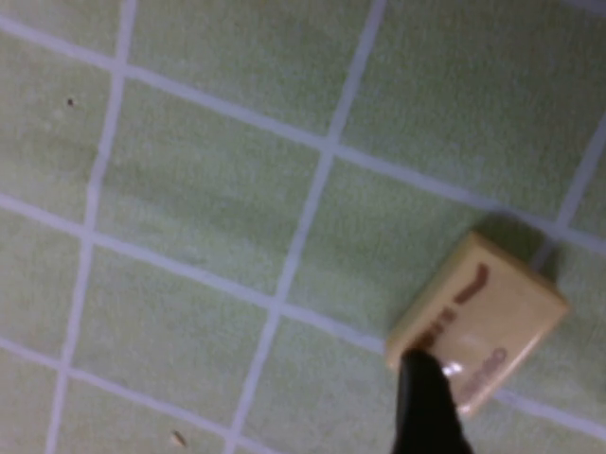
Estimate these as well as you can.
The eraser at (478, 321) sits 122 millimetres from the camera.
Of pixel (213, 301) and pixel (467, 149), the one in front from the camera's view is pixel (467, 149).
The range from the camera to pixel (323, 412) is 147 millimetres.
The z-distance from the camera to pixel (152, 253) is 142 millimetres.
As far as I can tell, pixel (119, 430) is 161 millimetres from the camera.
The camera sees pixel (110, 430) at a depth of 161 millimetres.
The z-distance from the camera to pixel (58, 327) is 154 millimetres.
